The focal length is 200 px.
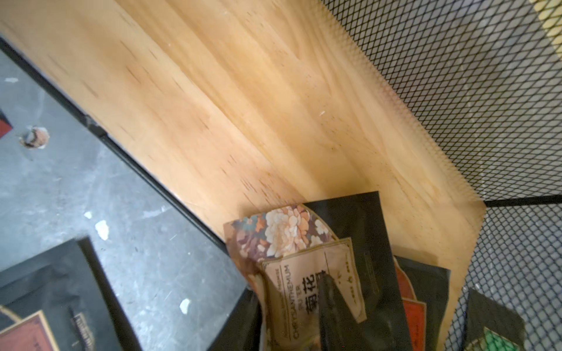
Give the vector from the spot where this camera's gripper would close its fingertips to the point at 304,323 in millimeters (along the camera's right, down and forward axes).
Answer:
(6, 1, -20)

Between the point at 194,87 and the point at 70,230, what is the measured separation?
0.09 m

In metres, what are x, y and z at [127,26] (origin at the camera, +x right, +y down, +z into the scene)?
(-0.092, -0.081, 0.114)

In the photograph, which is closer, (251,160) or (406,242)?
(251,160)

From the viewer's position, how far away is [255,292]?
80 mm

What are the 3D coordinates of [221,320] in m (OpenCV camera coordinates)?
(-0.036, 0.074, 0.108)

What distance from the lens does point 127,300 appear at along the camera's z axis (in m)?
0.10

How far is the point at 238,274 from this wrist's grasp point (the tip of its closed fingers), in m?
0.03

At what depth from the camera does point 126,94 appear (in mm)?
109

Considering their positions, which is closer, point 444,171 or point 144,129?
point 144,129

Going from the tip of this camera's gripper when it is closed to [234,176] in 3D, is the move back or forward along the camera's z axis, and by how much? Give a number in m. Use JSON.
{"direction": "forward", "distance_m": 0.023}

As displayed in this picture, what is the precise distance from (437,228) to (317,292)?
5.19 inches

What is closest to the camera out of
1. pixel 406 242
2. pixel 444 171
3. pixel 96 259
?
pixel 96 259

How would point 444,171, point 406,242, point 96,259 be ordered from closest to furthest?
1. point 96,259
2. point 406,242
3. point 444,171

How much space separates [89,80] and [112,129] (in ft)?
0.09

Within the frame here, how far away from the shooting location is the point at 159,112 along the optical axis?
0.11 metres

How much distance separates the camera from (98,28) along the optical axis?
0.359ft

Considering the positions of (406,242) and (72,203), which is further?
(406,242)

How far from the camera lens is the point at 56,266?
0.09 meters

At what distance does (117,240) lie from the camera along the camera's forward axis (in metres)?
0.10

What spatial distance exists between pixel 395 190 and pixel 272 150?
9.7 cm

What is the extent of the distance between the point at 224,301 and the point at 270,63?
14.2 cm

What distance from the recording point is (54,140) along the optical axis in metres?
0.10

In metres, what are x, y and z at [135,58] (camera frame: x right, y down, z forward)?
(-0.086, -0.063, 0.112)

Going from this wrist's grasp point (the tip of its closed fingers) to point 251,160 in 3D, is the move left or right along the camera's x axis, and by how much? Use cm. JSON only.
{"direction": "left", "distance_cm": 2.2}

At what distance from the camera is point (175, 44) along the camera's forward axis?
11.9 cm
